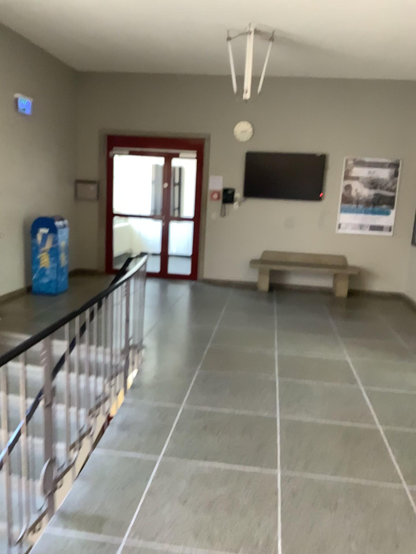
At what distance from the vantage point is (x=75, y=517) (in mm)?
2184

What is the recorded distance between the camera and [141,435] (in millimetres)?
2941

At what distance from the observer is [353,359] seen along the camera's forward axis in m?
4.42

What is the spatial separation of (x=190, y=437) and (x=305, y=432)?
0.76 meters

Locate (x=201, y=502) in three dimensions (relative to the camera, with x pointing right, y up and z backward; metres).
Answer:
(-0.03, -1.16, -2.33)

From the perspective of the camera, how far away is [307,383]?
12.6 ft

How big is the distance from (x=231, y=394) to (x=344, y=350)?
1.60 meters

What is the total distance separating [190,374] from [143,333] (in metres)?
1.14

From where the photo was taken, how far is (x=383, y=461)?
2766mm

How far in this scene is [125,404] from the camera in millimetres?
3369

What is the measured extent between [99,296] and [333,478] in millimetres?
1796

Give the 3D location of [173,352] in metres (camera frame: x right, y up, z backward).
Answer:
(-0.32, -0.78, -4.43)

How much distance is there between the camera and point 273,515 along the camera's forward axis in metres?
2.26

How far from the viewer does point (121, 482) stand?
2453 mm

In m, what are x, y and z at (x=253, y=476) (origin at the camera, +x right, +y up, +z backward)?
(0.25, -1.13, -2.56)

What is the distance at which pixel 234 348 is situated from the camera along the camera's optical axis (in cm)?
463
